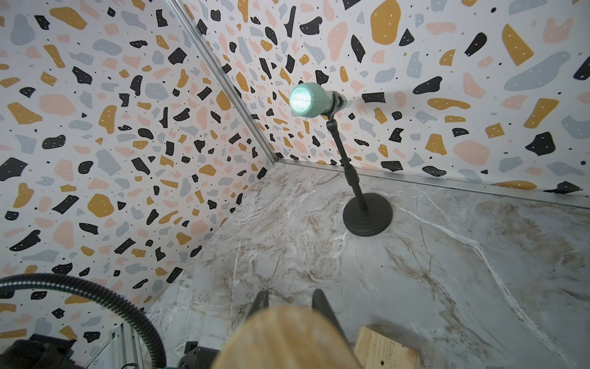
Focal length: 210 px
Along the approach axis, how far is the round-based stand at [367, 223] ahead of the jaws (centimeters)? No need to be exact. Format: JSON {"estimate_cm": 33}
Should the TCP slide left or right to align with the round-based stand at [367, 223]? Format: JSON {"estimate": "right"}
